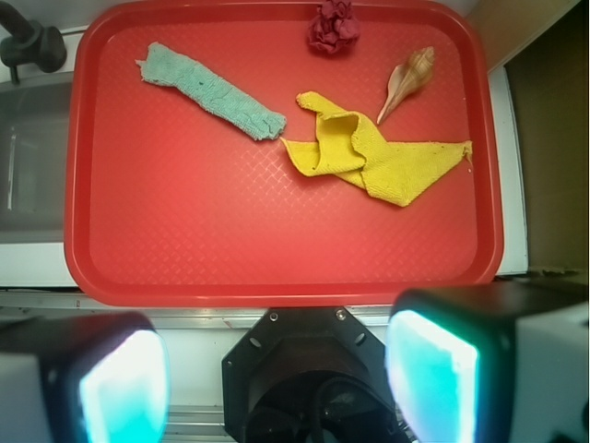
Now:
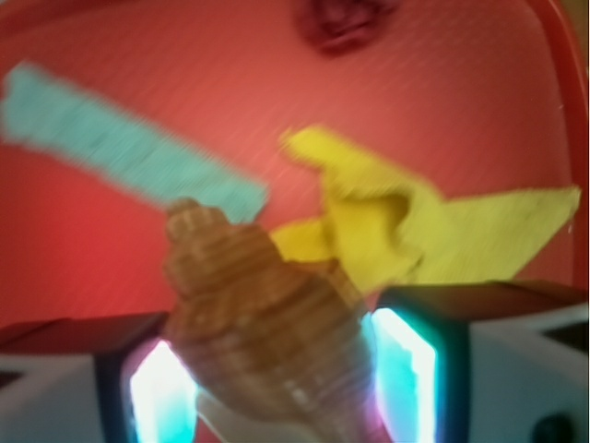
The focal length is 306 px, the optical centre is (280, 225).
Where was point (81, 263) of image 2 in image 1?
[173, 151]
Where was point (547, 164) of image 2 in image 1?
[452, 131]
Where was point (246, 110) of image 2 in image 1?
[279, 81]
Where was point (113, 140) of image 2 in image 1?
[206, 87]
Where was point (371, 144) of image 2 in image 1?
[345, 107]
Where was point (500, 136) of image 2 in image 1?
[421, 111]
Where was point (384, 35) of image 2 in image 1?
[357, 53]
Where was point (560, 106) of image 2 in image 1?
[463, 99]
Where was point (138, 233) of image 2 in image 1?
[210, 137]
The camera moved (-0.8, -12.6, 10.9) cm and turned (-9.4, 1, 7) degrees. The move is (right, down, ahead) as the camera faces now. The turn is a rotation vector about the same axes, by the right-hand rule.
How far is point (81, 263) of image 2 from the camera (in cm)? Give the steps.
In image 1: (173, 151)
Lens distortion: too large to triangulate
Depth ≈ 16.5 cm
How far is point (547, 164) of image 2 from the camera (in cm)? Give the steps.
In image 1: (452, 131)
Lens distortion: too large to triangulate
Depth ≈ 16.9 cm
